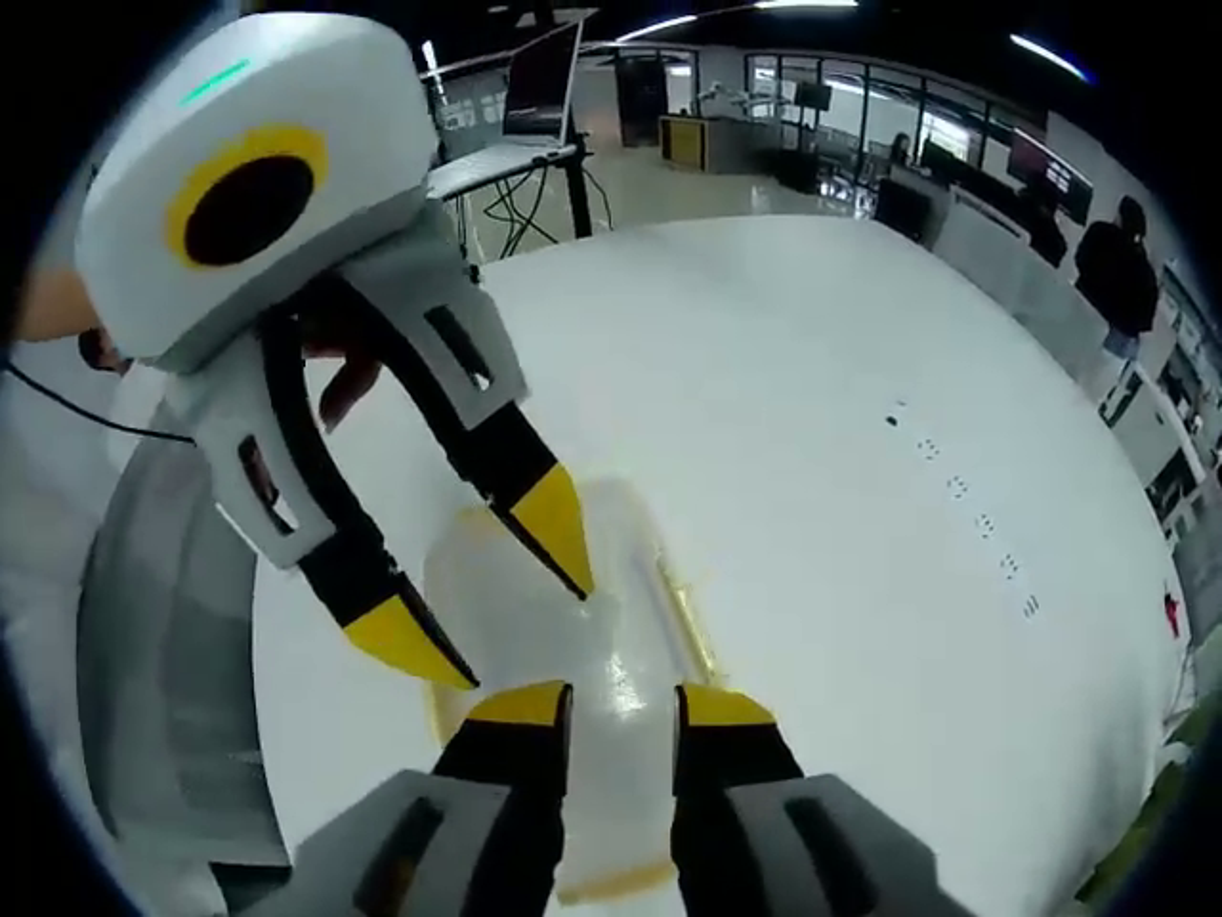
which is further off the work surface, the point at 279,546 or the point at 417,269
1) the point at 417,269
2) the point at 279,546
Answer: 1) the point at 417,269
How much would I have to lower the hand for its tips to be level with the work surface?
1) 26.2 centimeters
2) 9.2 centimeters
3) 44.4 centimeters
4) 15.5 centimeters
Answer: 2) 9.2 centimeters
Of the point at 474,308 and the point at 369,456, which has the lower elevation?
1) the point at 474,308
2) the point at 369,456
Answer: 2) the point at 369,456
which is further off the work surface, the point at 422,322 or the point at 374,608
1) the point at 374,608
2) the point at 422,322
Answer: 2) the point at 422,322
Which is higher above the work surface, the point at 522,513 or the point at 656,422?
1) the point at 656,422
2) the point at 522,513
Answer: 2) the point at 522,513
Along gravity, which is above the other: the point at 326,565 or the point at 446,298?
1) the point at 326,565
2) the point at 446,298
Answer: 2) the point at 446,298
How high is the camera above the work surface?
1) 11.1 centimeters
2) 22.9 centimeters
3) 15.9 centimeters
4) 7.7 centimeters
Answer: 2) 22.9 centimeters
